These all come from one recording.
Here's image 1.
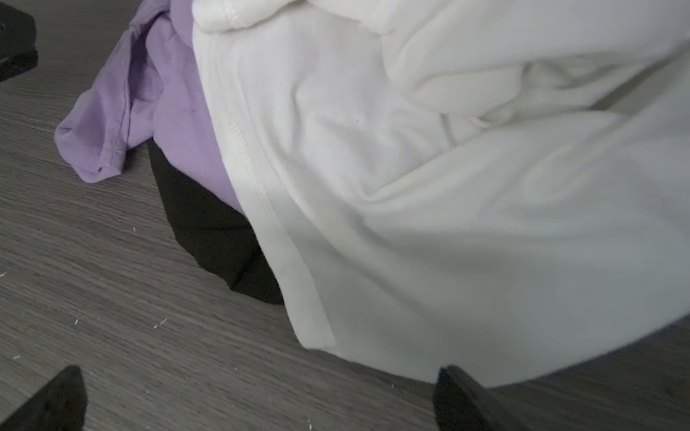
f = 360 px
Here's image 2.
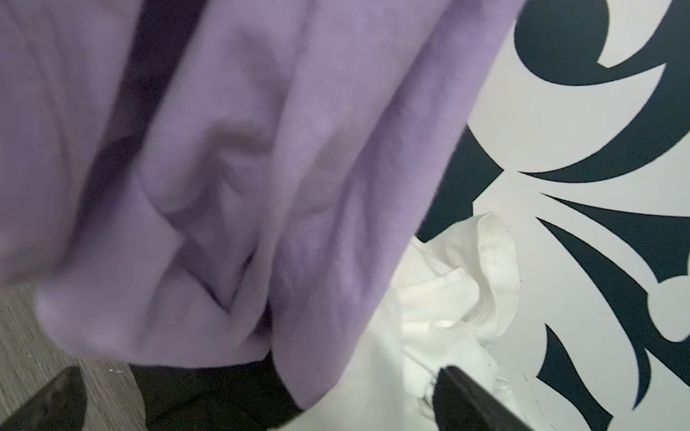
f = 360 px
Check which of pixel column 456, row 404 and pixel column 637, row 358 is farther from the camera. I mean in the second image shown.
Pixel column 637, row 358 is the more distant one.
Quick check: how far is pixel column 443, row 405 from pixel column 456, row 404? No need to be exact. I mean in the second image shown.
Approximately 7 mm.
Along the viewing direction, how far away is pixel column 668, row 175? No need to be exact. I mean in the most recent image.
Somewhere near 363 mm.
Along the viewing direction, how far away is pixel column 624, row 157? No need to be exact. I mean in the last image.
372 mm.
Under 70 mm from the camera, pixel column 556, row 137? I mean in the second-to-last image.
No
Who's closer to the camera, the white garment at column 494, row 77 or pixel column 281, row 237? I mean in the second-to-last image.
That would be the white garment at column 494, row 77.
